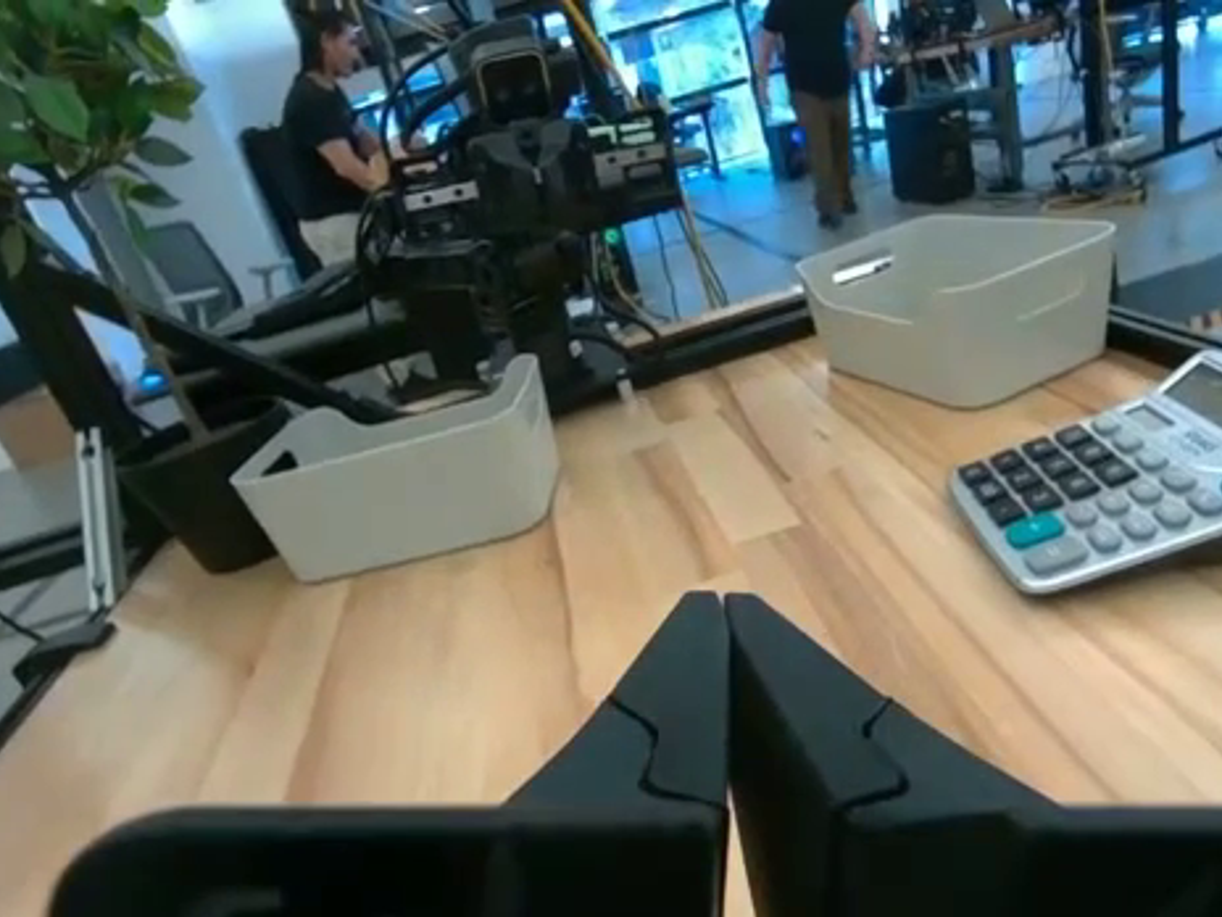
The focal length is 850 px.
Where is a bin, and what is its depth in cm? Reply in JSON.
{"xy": [959, 301], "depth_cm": 50.6}
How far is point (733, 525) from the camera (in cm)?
48.7
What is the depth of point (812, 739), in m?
0.070
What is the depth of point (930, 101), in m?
4.379
